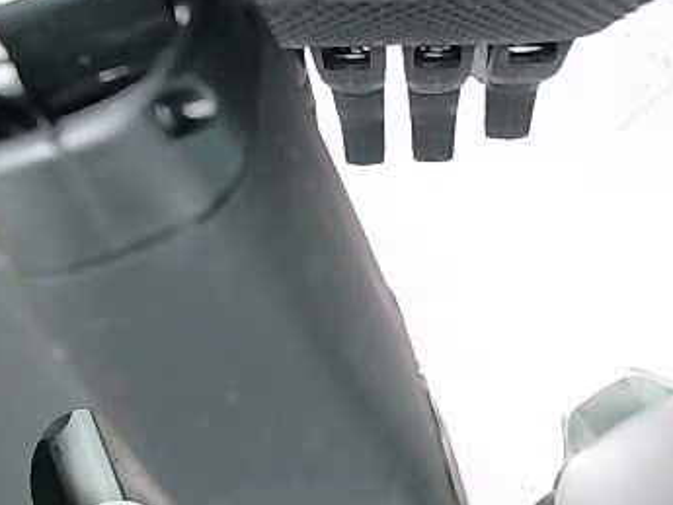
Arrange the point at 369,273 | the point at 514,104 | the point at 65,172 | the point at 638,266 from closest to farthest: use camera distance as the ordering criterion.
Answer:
1. the point at 65,172
2. the point at 369,273
3. the point at 514,104
4. the point at 638,266

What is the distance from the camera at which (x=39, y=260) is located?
0.052 meters

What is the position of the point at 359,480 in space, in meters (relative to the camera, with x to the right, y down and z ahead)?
(0.003, 0.026, 0.071)

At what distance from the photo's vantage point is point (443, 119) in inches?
6.11

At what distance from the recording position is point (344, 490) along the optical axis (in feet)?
0.234

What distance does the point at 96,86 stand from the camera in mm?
51

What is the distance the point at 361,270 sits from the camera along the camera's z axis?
0.220 feet

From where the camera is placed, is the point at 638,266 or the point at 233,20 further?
the point at 638,266

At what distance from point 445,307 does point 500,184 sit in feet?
0.404

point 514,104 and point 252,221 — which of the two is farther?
point 514,104

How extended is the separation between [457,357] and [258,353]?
47.6 centimetres

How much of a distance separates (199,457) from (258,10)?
0.048 metres

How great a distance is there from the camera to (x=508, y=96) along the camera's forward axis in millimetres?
142

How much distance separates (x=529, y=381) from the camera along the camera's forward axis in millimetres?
486

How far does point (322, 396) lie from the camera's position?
0.212ft

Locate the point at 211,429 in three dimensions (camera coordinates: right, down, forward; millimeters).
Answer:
(-13, 18, 63)

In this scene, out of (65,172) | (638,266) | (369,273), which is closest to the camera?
(65,172)

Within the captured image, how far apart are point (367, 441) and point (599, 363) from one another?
450 mm

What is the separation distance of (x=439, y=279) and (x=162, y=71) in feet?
1.648

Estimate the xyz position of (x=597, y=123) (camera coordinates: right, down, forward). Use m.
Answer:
(0.231, -0.115, 0.504)

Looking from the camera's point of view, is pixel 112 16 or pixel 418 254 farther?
pixel 418 254

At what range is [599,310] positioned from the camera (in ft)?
1.548
